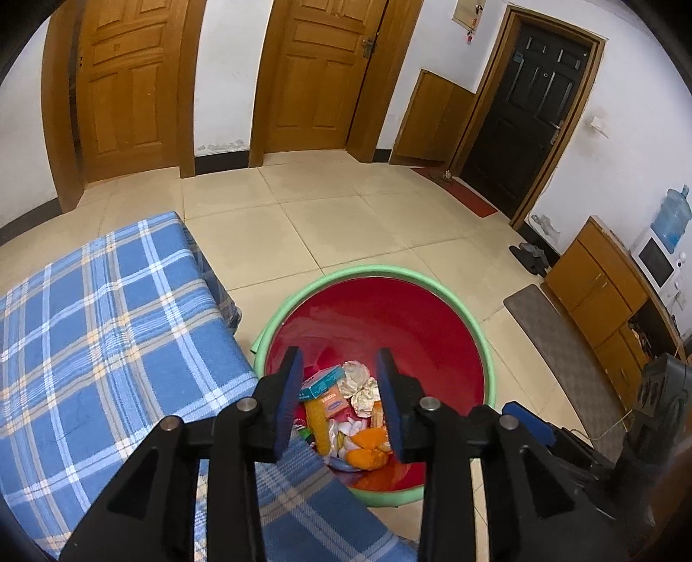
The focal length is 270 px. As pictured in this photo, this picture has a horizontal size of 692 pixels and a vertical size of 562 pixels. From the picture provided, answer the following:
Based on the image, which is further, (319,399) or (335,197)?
(335,197)

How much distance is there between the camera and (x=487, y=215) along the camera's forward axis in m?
1.914

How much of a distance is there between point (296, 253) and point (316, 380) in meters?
0.779

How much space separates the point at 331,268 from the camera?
42.49 inches

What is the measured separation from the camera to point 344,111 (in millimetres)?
1784

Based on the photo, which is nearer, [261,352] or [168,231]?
[261,352]

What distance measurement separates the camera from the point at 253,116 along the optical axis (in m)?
1.285

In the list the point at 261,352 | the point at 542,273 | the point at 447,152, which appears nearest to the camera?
the point at 261,352

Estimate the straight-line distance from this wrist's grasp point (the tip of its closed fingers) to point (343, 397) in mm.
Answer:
308

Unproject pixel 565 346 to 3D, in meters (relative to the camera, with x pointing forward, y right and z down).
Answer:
(1.081, 1.251, 0.343)

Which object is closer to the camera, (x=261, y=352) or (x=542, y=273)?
(x=261, y=352)

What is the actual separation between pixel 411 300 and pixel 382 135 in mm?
1965

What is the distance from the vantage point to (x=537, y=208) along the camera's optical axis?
5.493ft

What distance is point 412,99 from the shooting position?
1.639m

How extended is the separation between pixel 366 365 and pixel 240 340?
1.607ft

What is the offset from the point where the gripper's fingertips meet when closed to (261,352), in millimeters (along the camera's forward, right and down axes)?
(95, -72, 25)

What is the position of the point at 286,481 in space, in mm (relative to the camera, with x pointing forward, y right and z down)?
(133, -36, 124)

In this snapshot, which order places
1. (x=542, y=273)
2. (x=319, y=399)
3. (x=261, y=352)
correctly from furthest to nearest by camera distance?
(x=542, y=273)
(x=319, y=399)
(x=261, y=352)

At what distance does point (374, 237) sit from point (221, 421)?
127.5 centimetres

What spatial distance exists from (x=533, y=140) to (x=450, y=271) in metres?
1.652

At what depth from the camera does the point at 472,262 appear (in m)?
1.364

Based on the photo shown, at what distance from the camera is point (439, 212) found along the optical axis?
1683 millimetres

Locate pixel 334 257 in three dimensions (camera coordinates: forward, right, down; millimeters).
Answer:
(1130, -38, -120)

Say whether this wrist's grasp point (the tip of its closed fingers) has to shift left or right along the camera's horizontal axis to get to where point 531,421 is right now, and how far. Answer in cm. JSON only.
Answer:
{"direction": "right", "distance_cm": 15.3}

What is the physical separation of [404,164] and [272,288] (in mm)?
1829

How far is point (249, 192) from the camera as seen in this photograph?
1.336m

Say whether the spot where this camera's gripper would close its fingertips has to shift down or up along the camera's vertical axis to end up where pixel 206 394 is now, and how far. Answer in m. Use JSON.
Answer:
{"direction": "down", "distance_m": 0.041}
